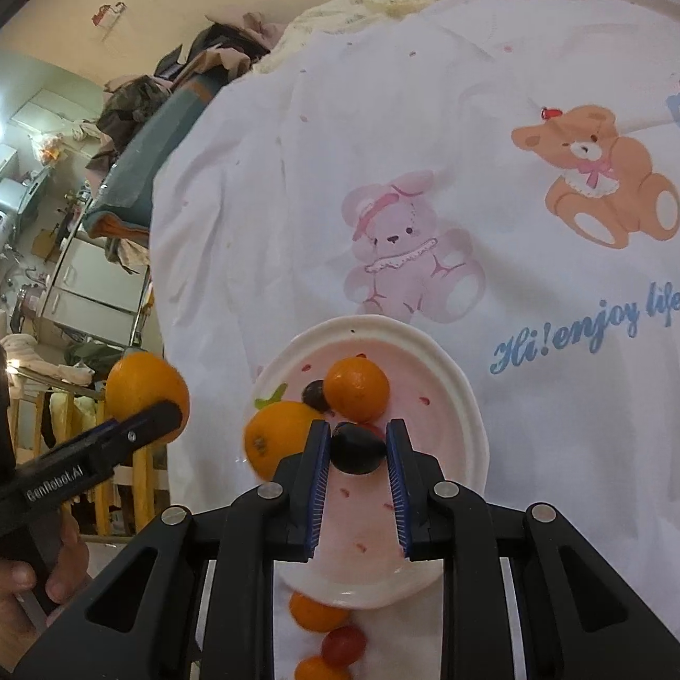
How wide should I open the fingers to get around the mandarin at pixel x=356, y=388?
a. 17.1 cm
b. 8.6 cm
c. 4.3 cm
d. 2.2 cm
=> c. 4.3 cm
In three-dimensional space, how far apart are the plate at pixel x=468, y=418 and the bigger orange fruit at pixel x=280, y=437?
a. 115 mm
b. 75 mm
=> a. 115 mm
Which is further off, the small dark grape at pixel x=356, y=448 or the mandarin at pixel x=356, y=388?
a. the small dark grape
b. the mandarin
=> b. the mandarin
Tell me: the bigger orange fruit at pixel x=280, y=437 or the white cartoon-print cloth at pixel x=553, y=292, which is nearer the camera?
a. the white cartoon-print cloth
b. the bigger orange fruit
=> a. the white cartoon-print cloth
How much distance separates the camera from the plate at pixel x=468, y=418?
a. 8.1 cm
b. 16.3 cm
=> b. 16.3 cm
